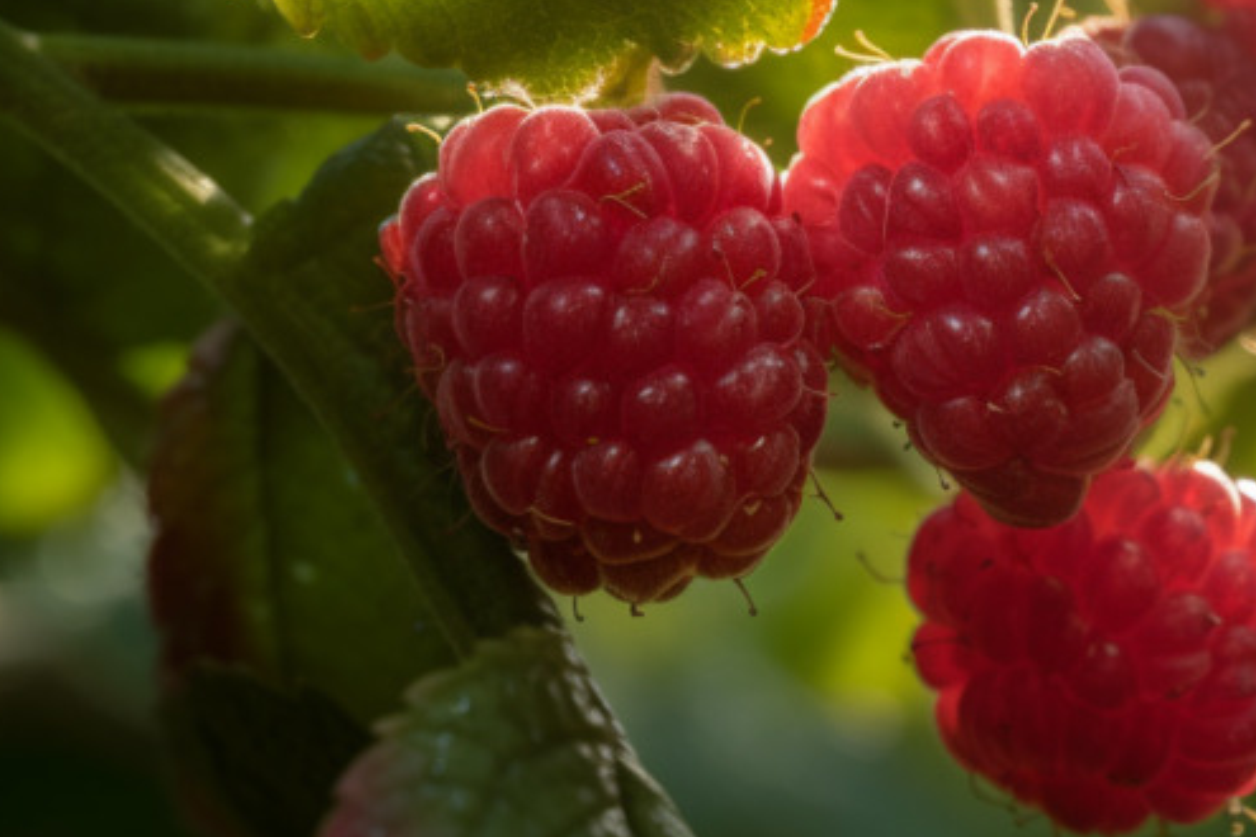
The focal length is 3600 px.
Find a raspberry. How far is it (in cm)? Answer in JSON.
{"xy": [612, 338], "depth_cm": 15.5}
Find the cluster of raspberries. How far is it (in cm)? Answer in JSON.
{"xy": [995, 313], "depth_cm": 15.7}
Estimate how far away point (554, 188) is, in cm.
15.5
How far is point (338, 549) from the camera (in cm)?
17.5
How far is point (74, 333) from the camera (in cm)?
20.4
